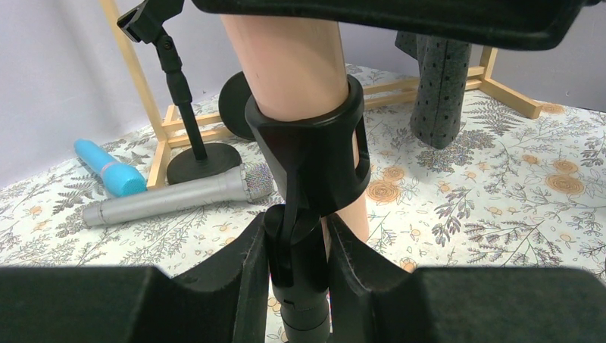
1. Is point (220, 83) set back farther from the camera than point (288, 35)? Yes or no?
yes
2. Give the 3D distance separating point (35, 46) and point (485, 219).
The direct distance between point (35, 46) and point (485, 219) works out to 26.4 in.
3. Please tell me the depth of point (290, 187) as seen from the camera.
In this image, the depth of point (290, 187) is roughly 4.4 in.
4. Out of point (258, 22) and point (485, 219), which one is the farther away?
From the camera's viewpoint, the farther of point (258, 22) and point (485, 219) is point (485, 219).
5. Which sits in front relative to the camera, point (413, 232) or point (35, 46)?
Looking at point (413, 232) and point (35, 46), the camera sits closer to point (413, 232).
